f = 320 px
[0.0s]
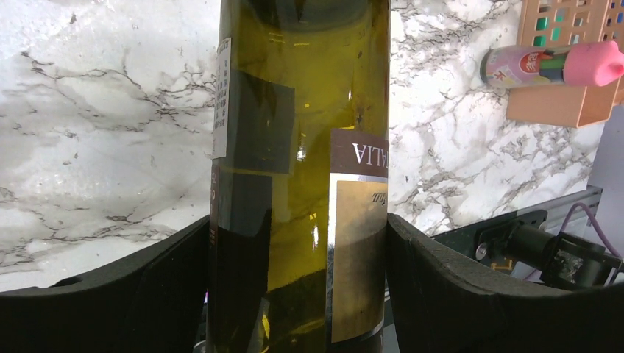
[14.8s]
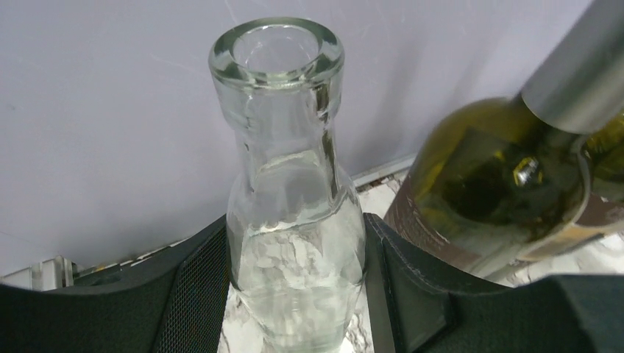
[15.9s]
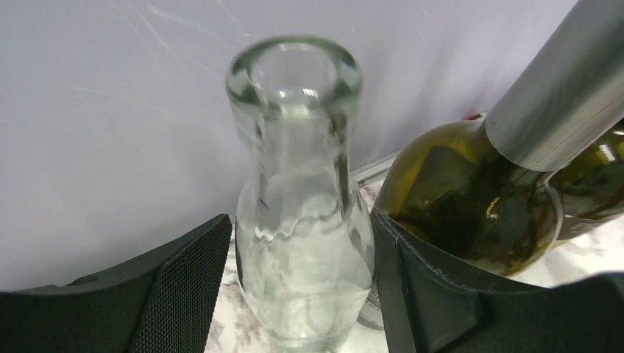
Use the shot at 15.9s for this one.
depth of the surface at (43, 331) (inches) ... 1.9
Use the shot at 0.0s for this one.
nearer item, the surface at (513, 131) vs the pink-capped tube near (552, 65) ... pink-capped tube near (552, 65)
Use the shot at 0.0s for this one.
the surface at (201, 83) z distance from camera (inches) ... 9.8
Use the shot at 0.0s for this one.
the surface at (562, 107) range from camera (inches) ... 15.3
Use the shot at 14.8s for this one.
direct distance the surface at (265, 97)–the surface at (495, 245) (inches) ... 5.1
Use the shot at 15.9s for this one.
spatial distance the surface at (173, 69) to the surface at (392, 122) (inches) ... 9.8
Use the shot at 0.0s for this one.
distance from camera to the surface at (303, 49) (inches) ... 4.2
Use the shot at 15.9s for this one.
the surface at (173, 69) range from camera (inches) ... 7.3
